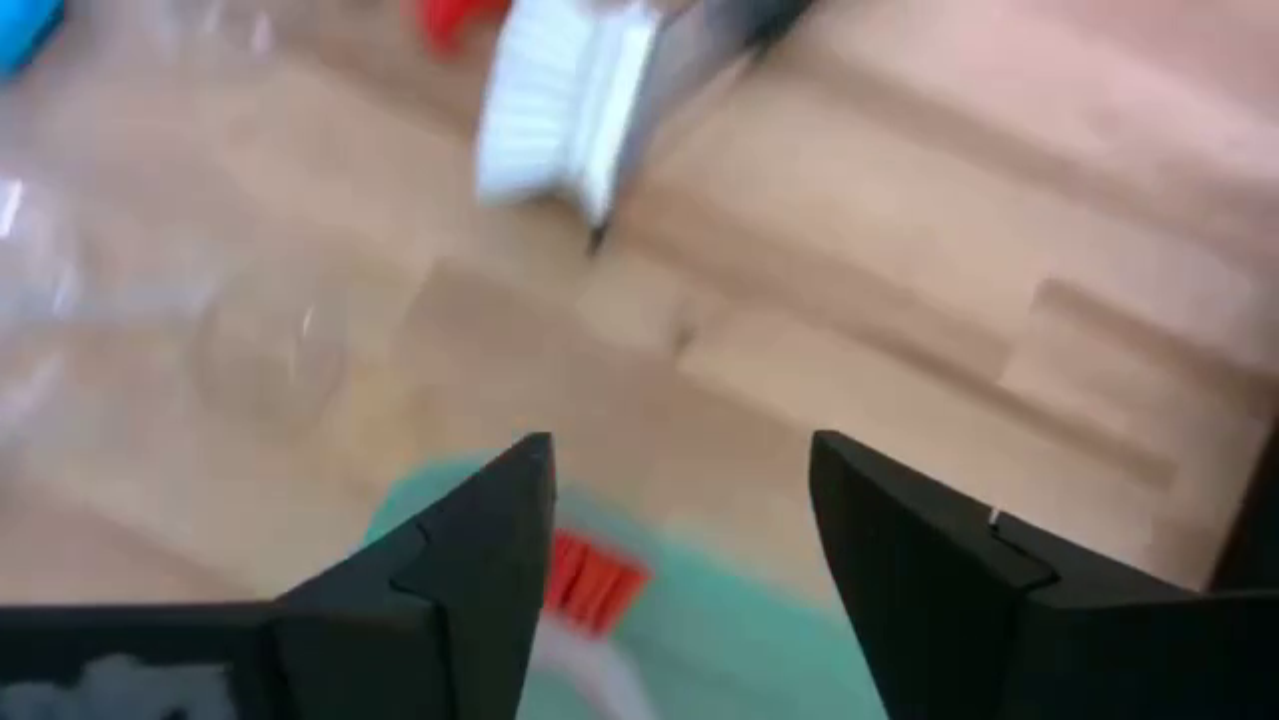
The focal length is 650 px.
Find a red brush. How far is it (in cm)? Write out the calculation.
Position in the image: (596, 581)
Opposite edges: (571, 625), (604, 550)
Span in the image = √((604 - 571)² + (625 - 550)²) = 82 px
Real span ≈ 2.7 cm
Distance = focal length · real span / span in the image = 650 · 2.7 / 82 = 21.4 cm
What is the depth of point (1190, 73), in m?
0.238
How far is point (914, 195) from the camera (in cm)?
23.6
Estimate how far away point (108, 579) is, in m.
0.233
